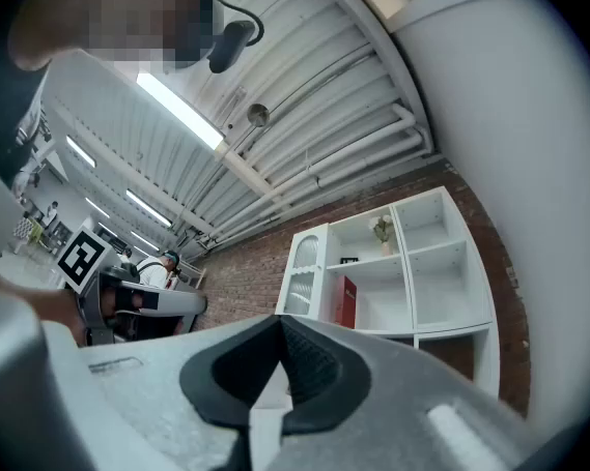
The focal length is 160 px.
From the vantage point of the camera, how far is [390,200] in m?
1.195

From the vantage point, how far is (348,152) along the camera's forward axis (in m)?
1.172

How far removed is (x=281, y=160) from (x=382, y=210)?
4.452ft

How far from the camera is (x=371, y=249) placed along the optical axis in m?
0.976

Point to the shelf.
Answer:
[437,281]

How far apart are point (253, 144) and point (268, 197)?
2.151 ft

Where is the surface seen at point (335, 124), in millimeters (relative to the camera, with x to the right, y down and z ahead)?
(409, -1075, 1323)

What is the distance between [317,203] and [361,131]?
877 mm

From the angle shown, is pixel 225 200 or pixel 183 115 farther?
pixel 225 200

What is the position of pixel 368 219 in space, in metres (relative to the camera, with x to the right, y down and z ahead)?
(0.447, -0.093, 0.910)

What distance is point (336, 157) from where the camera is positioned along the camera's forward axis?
1234 millimetres

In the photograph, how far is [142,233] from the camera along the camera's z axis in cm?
411.3

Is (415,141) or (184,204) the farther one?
(184,204)

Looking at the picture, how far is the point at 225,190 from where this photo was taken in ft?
7.696

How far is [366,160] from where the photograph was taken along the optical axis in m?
1.180

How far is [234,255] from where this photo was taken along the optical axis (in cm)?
259.1

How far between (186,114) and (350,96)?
1479mm

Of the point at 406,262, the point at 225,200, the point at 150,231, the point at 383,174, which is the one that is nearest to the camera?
the point at 406,262
